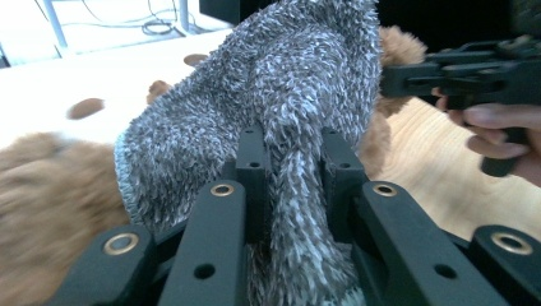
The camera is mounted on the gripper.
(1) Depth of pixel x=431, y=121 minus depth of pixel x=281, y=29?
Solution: About 270 mm
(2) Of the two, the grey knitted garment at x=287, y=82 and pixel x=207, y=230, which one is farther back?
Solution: The grey knitted garment at x=287, y=82
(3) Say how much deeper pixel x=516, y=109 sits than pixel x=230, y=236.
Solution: About 146 mm
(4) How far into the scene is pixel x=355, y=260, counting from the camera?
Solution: About 77 mm
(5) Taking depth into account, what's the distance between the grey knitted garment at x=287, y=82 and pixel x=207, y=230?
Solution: About 67 mm
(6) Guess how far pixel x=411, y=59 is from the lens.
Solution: About 233 mm
